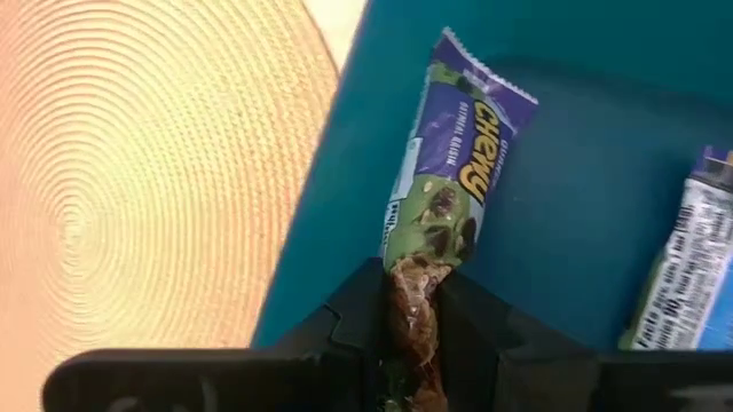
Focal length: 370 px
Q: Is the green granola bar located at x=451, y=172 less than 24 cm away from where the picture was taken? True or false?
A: true
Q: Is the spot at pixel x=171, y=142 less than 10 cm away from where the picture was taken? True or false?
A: false
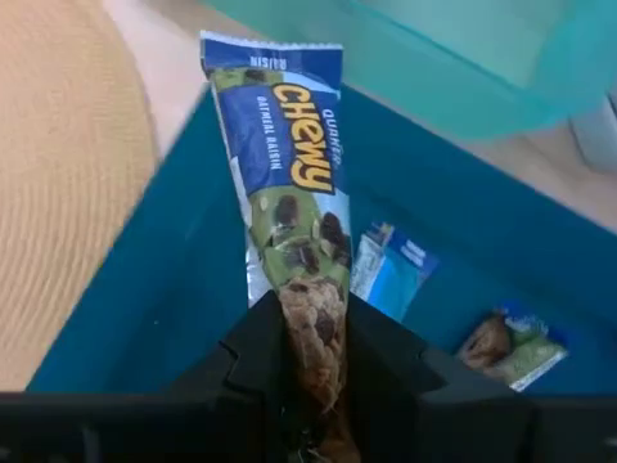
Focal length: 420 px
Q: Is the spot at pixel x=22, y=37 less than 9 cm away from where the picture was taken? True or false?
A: false
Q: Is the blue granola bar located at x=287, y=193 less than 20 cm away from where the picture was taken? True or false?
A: true
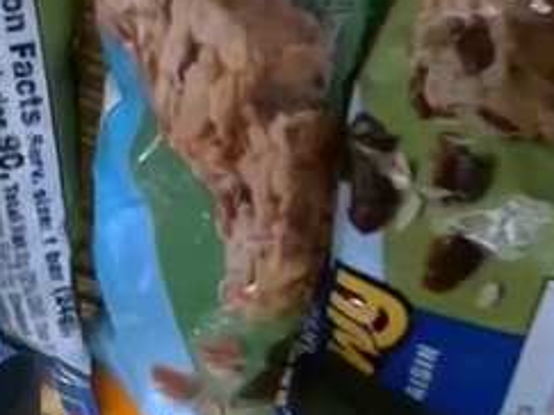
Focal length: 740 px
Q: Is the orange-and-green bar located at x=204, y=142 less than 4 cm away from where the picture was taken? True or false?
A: false
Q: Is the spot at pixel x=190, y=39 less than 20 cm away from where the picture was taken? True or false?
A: true
